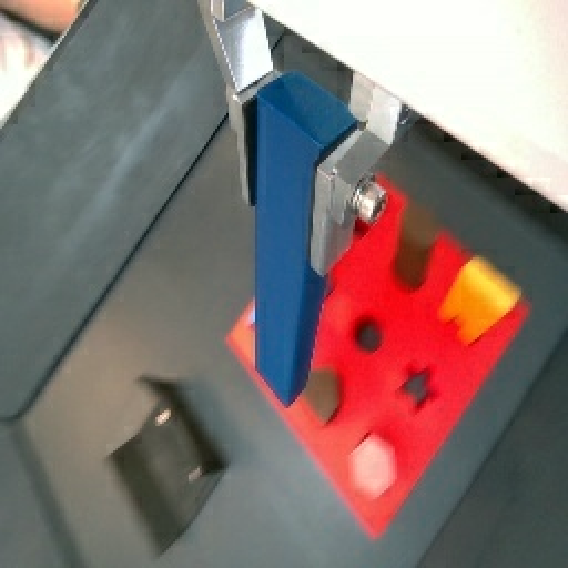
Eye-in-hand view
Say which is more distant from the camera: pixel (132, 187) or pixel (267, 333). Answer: pixel (132, 187)
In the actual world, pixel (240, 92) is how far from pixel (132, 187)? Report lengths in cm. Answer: 45.7 centimetres
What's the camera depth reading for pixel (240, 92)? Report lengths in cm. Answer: 12.7 centimetres
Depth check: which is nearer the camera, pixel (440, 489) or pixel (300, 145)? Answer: pixel (300, 145)
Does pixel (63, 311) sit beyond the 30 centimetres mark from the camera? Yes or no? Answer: yes
